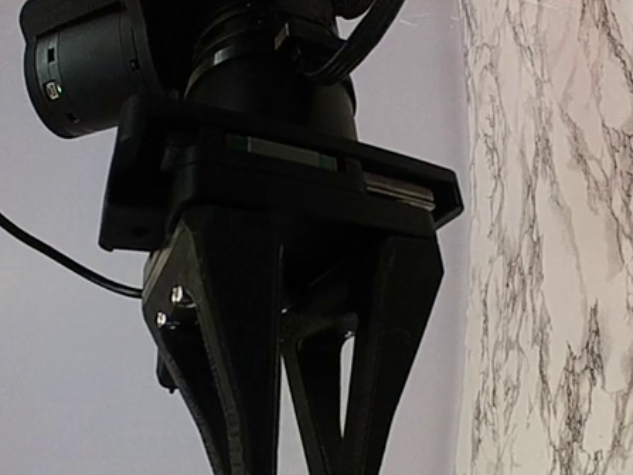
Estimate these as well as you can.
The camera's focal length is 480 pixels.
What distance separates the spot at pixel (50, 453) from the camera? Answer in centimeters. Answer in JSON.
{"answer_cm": 65.9}

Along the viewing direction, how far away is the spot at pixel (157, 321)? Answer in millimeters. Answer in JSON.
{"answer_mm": 131}

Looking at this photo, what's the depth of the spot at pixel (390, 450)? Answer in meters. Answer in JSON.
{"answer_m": 0.673}

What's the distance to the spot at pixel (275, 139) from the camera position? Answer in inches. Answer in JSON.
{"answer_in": 4.4}

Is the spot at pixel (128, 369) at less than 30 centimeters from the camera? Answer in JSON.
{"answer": false}

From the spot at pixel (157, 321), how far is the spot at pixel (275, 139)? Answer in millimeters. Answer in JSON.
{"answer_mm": 62}

